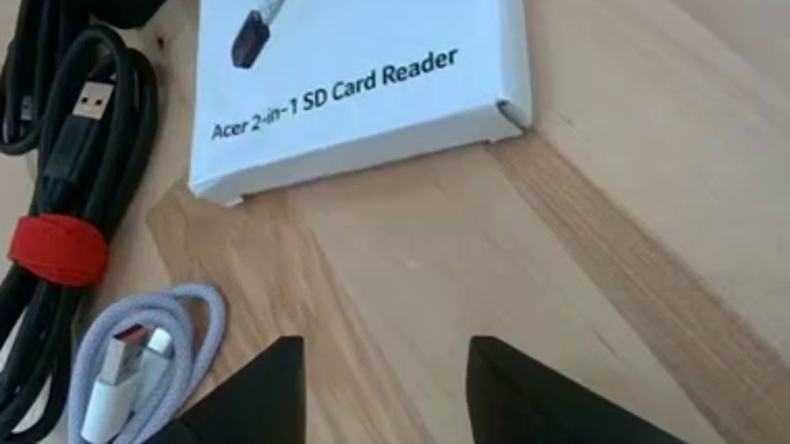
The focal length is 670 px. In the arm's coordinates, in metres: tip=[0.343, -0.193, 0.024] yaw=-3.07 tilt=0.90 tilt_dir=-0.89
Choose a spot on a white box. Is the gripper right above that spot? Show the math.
White box: at (382, 79)
Spot straight below the gripper: (469, 390)
Gap right in the image: about -0.006 m
Gap up in the image: about 0.063 m
Image right, in the arm's axes = (cos(yaw), sin(yaw)) = (cos(-3.07), sin(-3.07)) = (-0.997, -0.072)
Image up, in the arm's axes = (-sin(yaw), cos(yaw)) = (0.072, -0.997)
Move = gap right * image right + gap up * image up = -0.006 * (-0.997, -0.072) + 0.063 * (0.072, -0.997) = (0.011, -0.062) m
Target = tip + move = (0.343, -0.193) + (0.011, -0.062) = (0.354, -0.255) m
Length of the move = sqrt(0.011^2 + (-0.062)^2) = 0.063 m
Lined up (within 0.02 m)? 0.063 >= 0.02, so no
